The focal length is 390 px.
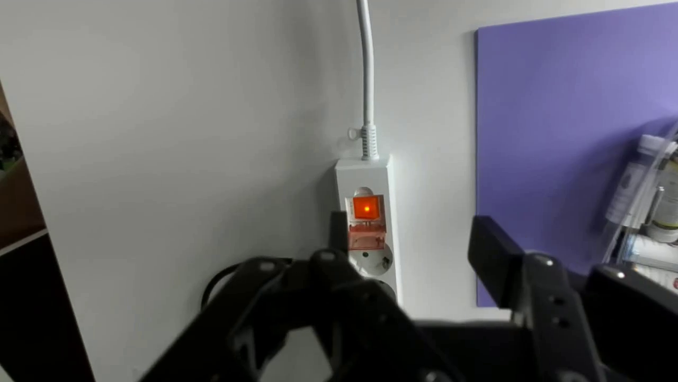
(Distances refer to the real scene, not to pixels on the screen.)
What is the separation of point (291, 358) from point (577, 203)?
344 mm

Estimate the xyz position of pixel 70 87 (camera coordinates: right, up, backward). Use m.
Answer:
(-0.270, 0.105, -0.389)

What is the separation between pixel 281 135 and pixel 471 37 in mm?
186

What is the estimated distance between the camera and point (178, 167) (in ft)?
1.306

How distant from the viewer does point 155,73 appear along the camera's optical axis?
370 millimetres

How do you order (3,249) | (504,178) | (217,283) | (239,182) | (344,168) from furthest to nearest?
(3,249)
(217,283)
(239,182)
(504,178)
(344,168)

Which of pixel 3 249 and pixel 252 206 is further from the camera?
pixel 3 249

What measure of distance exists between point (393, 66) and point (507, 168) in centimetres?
13.5

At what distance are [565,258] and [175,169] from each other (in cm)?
39.0

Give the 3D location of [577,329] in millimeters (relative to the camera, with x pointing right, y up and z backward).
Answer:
(52, -30, -86)

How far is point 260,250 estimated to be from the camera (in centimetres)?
41.4

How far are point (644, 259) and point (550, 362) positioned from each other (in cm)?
32.6

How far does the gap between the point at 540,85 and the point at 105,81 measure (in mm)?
399

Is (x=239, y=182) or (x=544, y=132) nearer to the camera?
(x=544, y=132)

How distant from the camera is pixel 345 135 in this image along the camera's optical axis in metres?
0.360

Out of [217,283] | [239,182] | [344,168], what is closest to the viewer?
[344,168]

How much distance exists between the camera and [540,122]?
328 mm

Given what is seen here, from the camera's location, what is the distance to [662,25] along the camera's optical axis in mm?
292

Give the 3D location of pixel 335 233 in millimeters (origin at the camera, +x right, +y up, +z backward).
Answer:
(-2, -15, -145)

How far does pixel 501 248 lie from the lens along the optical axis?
13.6 centimetres

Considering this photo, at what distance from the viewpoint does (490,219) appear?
154 mm

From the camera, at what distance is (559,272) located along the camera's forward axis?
11.9 cm

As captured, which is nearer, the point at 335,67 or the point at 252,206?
the point at 335,67
